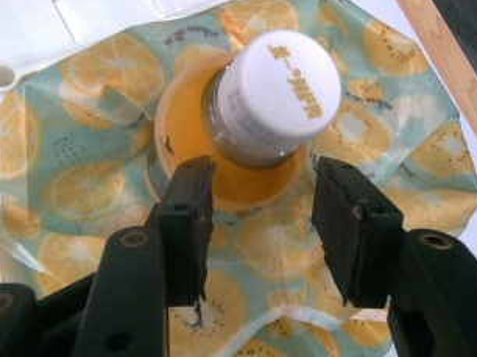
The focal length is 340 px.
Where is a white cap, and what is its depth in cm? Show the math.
Location: (279, 83)
Edges: (231, 130), (326, 54)
Size in the image = √((326 − 231)² + (130 − 54)²) = 122 px
True size ≈ 2.8 cm
Distance = focal length × true size ÷ size in the image = 340 × 2.8 ÷ 122 = 7.8 cm
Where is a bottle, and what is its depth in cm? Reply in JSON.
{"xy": [250, 103], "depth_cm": 7.3}
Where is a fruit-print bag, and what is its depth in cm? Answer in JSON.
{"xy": [45, 190], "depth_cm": 19.1}
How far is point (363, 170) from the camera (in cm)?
20.1
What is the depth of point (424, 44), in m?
0.358
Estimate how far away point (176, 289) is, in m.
0.078
